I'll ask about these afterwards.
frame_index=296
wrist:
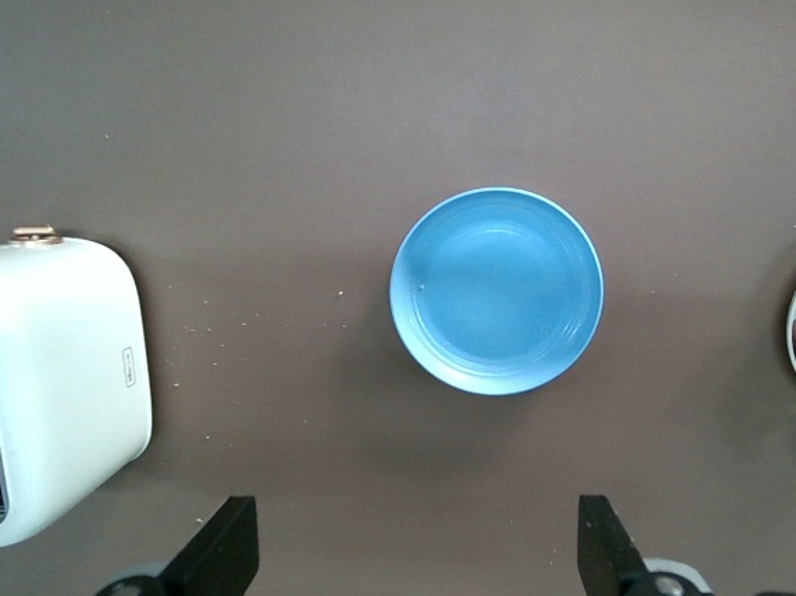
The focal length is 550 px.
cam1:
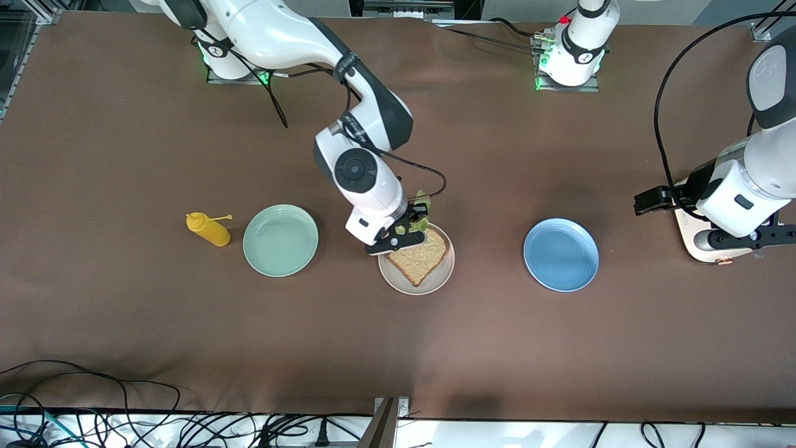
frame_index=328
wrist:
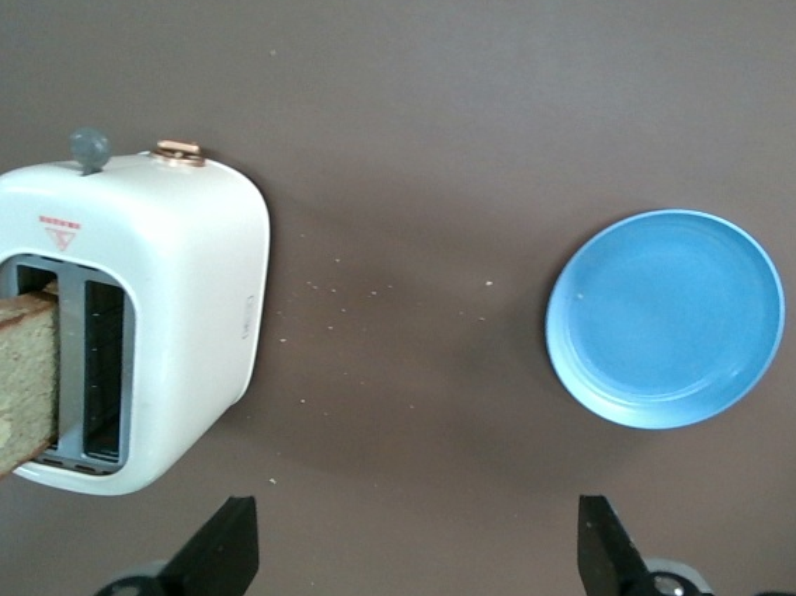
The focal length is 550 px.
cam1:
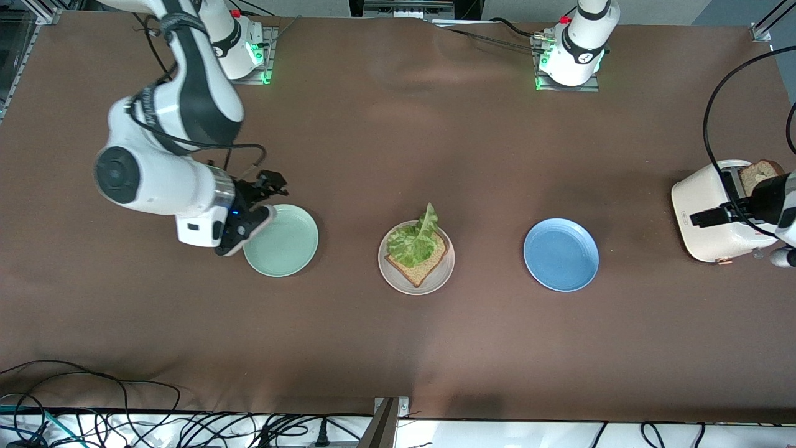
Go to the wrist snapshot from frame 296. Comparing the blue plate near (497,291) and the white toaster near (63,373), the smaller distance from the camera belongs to the white toaster.
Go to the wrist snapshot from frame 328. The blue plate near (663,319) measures 7.8 inches across.
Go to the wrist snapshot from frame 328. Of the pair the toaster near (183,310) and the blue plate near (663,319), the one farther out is the blue plate.
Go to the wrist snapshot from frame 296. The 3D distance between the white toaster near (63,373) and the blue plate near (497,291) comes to 14.6 inches.
